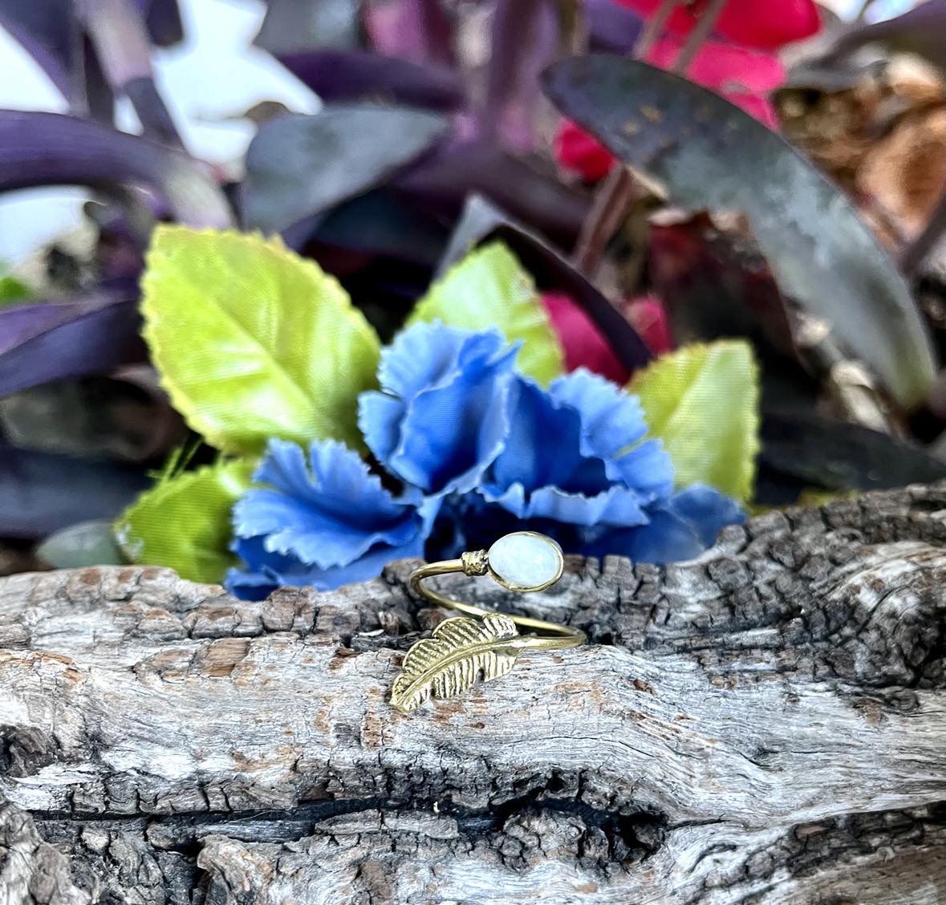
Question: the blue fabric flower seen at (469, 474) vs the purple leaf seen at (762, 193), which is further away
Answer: the purple leaf

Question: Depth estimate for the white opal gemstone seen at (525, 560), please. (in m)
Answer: 0.148 m

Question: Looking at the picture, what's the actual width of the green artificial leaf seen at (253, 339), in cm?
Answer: 2.7 cm

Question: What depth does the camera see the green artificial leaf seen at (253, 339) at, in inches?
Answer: 6.7 in

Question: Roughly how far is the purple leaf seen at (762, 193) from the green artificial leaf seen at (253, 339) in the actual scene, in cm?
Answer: 7.6 cm

